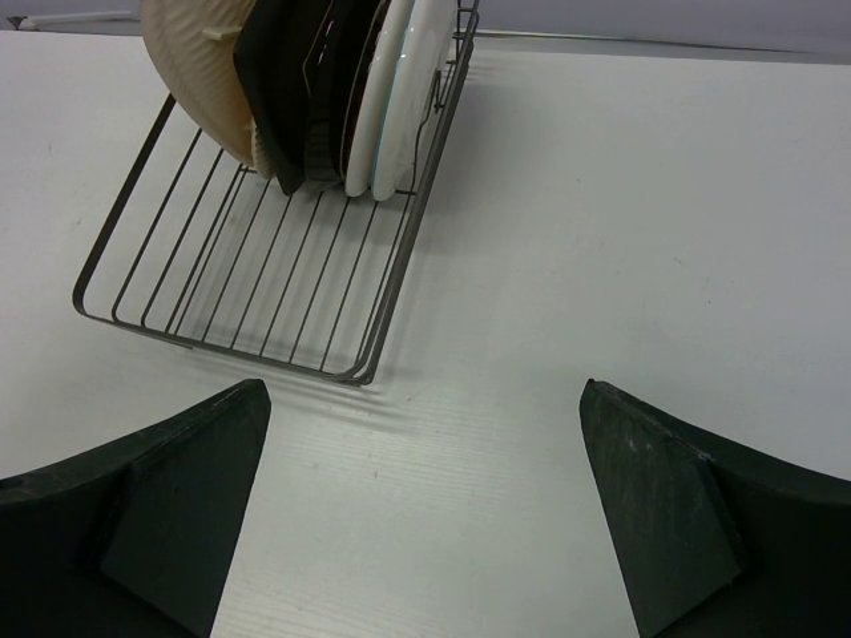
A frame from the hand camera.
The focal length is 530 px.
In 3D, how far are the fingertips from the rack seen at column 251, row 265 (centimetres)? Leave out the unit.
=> 41.8
